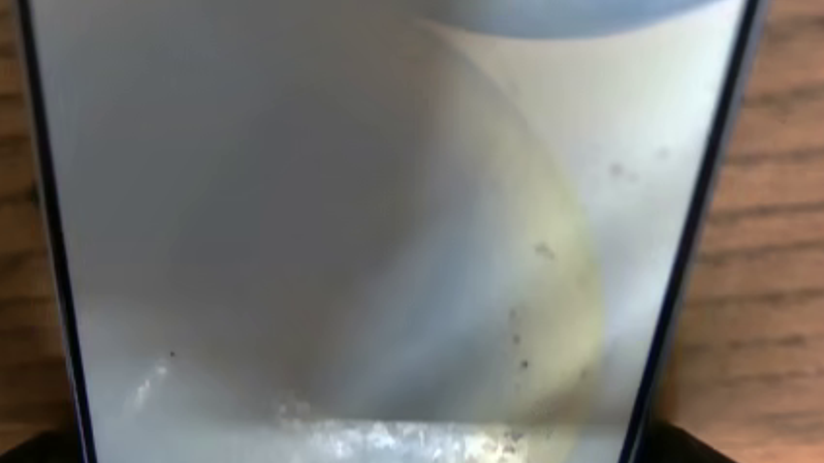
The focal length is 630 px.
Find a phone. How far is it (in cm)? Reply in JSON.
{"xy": [386, 92], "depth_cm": 7.0}
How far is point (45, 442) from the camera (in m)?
0.081
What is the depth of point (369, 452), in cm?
8.9
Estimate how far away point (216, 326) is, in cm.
8.2
